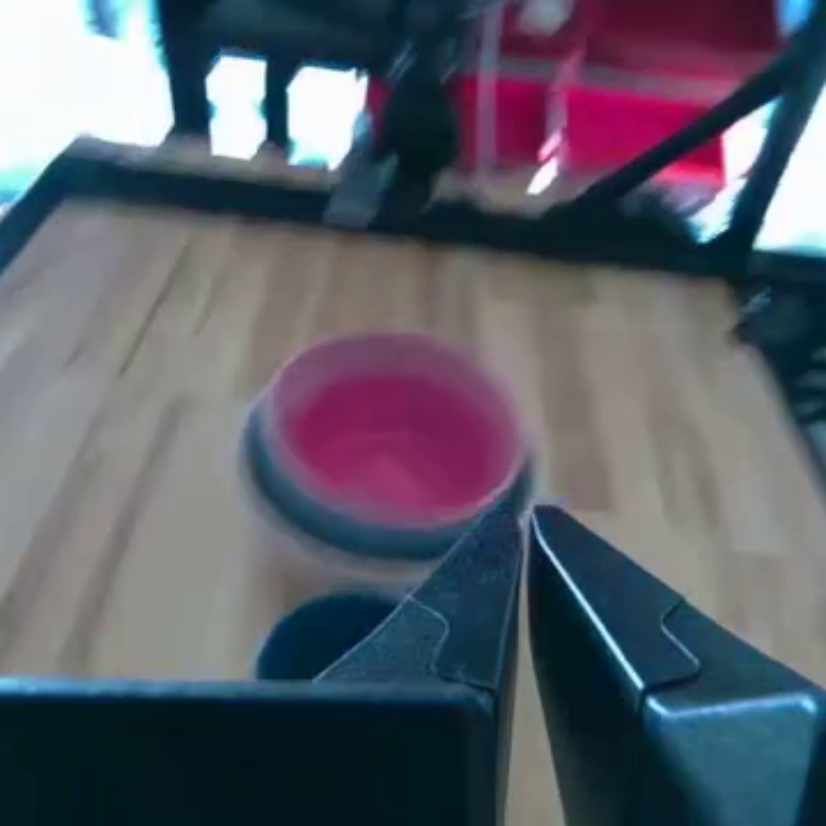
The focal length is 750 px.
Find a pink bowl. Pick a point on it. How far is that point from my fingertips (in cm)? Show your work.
Where the fingertips would meet: at (516, 550), depth ≈ 11.0 cm
Pink bowl: at (391, 434), depth ≈ 48.9 cm
Forward = object depth − fingertip depth = 48.9 − 11.0 = 37.9 cm
Right of the fingertips ≈ -4.7 cm
Down from the fingertips ≈ -1.0 cm
Total distance = √(forward² + right² + down²) = √(37.9² + (-4.7)² + (-1.0)²) = 38.2 cm
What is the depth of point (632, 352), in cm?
71.6
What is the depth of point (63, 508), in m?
0.490
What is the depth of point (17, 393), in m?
0.563
